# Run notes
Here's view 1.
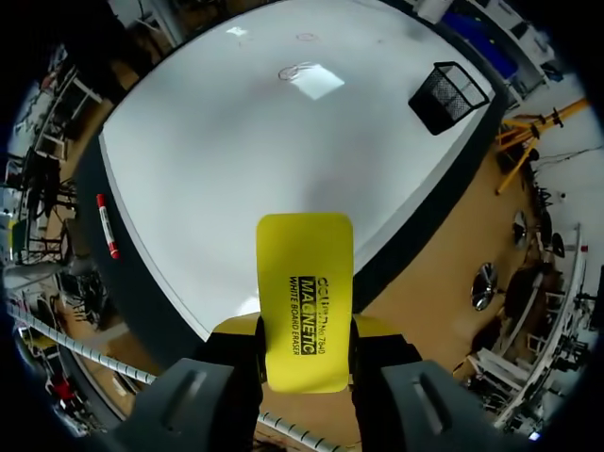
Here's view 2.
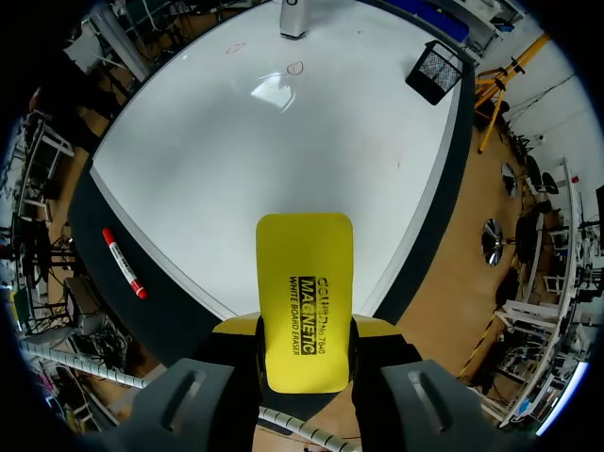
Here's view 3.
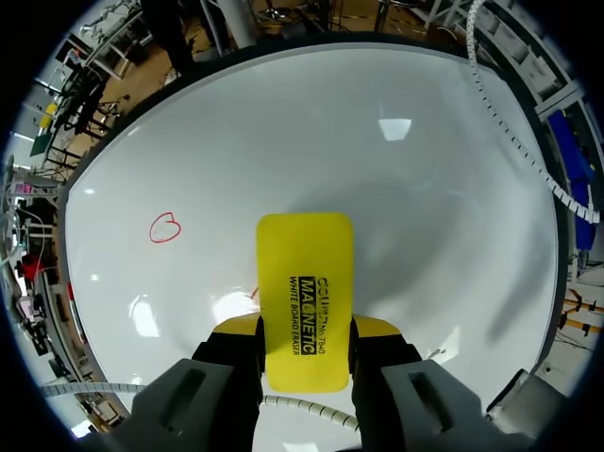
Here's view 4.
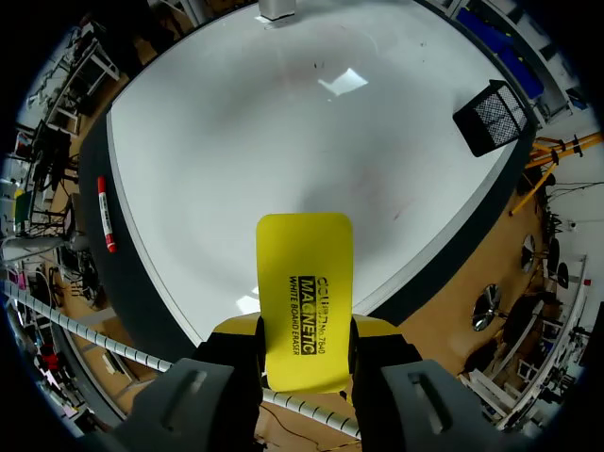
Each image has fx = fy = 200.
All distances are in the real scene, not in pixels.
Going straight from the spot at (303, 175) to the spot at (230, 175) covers 77 mm.
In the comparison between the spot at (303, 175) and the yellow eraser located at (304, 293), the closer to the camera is the yellow eraser located at (304, 293).
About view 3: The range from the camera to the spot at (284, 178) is 140 mm.
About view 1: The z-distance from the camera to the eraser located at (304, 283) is 88 mm.
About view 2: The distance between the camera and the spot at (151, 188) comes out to 214 mm.
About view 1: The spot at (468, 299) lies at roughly 239 mm from the camera.
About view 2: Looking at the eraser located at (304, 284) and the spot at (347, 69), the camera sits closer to the eraser located at (304, 284).
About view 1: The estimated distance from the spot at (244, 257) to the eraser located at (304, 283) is 155 mm.
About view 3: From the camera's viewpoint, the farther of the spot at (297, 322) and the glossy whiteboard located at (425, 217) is the glossy whiteboard located at (425, 217).
